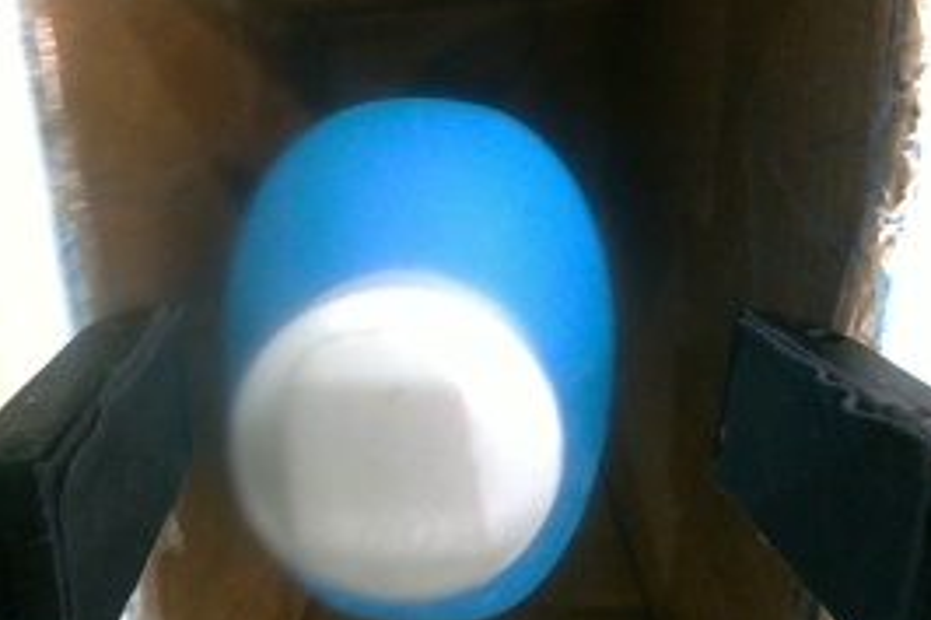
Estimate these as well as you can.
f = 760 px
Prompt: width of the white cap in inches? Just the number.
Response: 1.3

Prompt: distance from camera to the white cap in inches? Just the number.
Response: 2.9

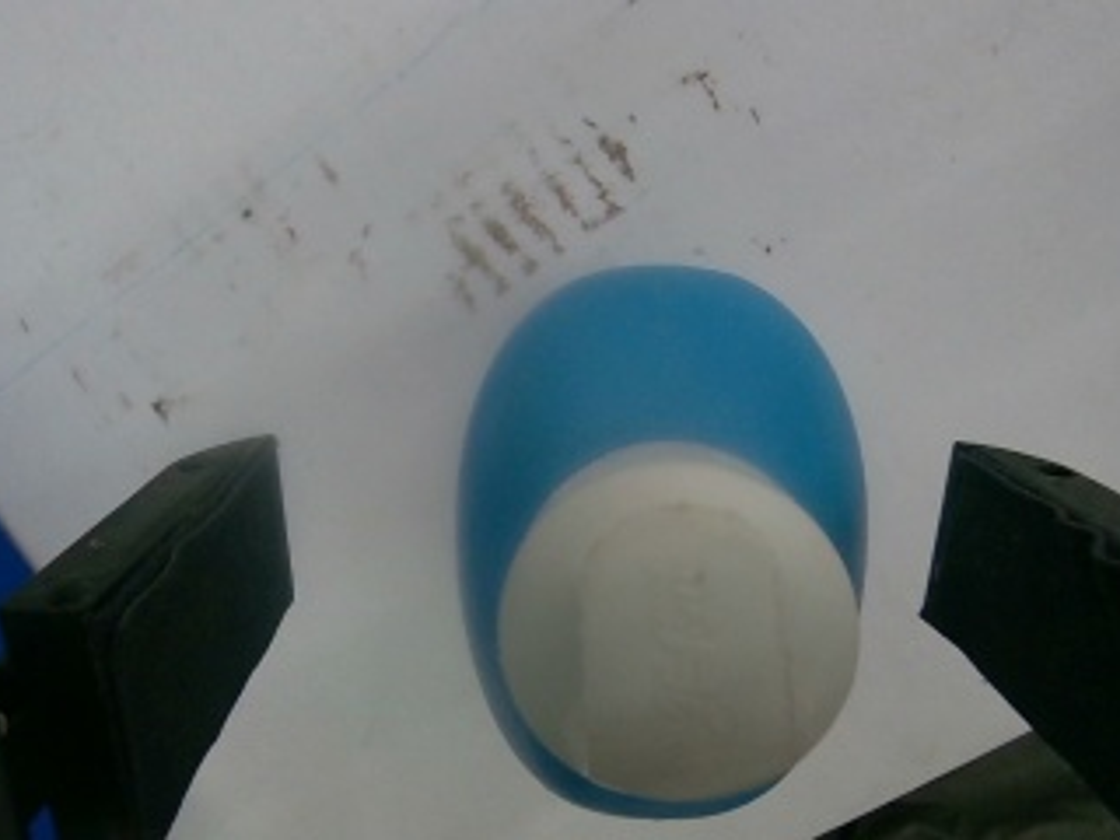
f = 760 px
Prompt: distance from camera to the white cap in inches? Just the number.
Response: 2.3

